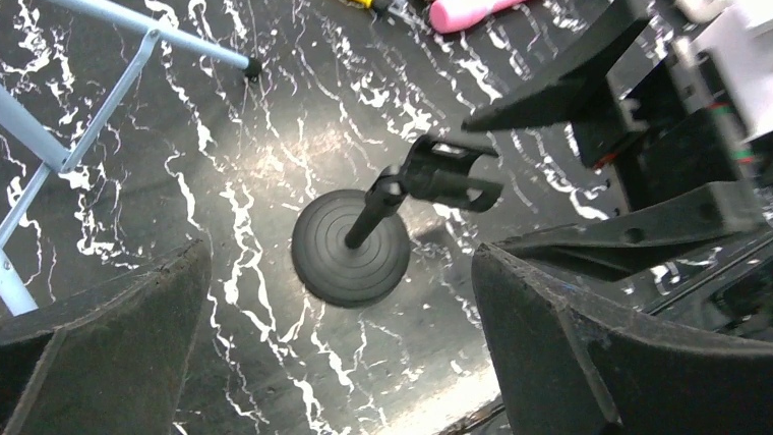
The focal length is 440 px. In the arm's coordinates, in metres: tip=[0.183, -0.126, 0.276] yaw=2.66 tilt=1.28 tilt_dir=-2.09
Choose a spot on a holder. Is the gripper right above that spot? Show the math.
Holder: at (350, 248)
Where the gripper would land: (306, 329)
Error right in the image ≈ 0.038 m
Error up in the image ≈ 0.074 m
Image right, in the arm's axes = (cos(yaw), sin(yaw)) = (cos(2.66), sin(2.66)) = (-0.886, 0.463)
Image up, in the arm's axes = (-sin(yaw), cos(yaw)) = (-0.463, -0.886)
Move = error right × image right + error up × image up = 0.038 × (-0.886, 0.463) + 0.074 × (-0.463, -0.886) = (-0.068, -0.048) m
New position = tip + move = (0.183, -0.126) + (-0.068, -0.048) = (0.115, -0.174) m
Length of the move = √((-0.068)² + (-0.048)²) = 0.083 m
Lined up (within 0.02 m)? 0.083 ≥ 0.02, so no
